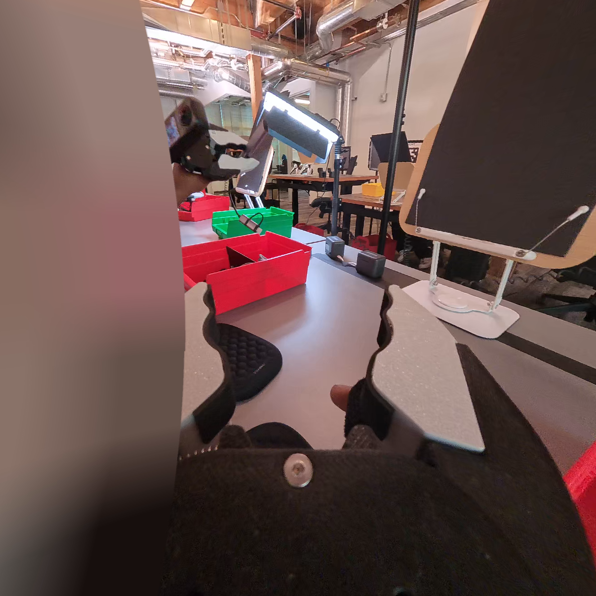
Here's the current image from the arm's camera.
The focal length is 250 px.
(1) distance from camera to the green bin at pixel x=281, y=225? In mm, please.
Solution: 1033 millimetres
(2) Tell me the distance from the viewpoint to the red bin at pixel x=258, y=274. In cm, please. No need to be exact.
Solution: 56 centimetres
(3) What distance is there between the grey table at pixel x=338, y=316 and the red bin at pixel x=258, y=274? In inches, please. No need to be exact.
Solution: 8 inches
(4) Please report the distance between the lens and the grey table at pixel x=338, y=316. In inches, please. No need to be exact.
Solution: 21 inches
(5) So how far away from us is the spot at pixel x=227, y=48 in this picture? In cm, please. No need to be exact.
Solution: 397 centimetres
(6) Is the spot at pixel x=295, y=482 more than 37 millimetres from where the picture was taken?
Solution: Yes
